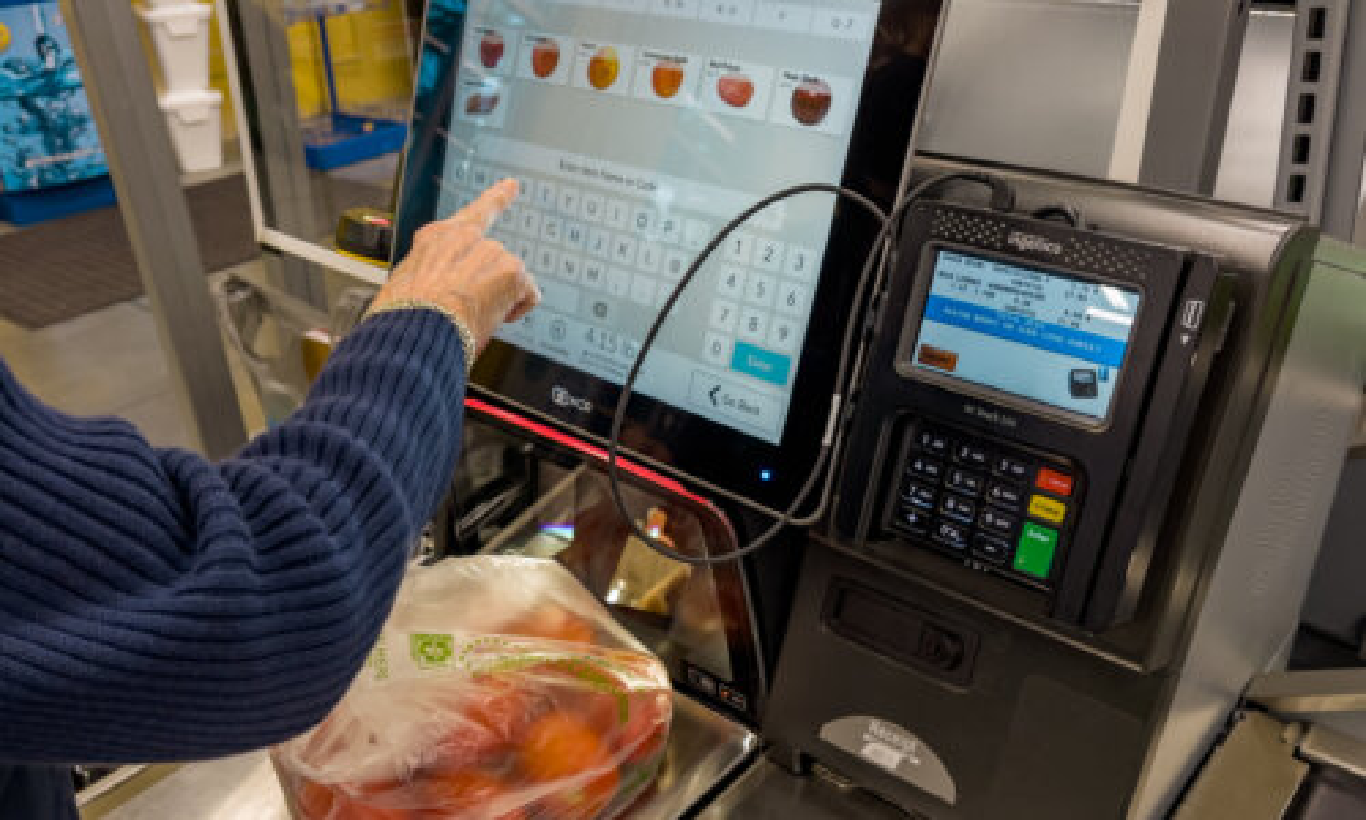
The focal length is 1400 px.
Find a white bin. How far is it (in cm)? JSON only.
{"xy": [195, 127], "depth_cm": 406.2}
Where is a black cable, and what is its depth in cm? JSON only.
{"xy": [845, 351], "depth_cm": 69.3}
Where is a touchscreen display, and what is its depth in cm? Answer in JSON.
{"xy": [1028, 332], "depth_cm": 62.9}
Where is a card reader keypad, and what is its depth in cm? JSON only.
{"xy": [984, 504], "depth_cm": 64.8}
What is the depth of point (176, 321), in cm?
132.4
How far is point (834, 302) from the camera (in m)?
0.70
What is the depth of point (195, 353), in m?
1.36
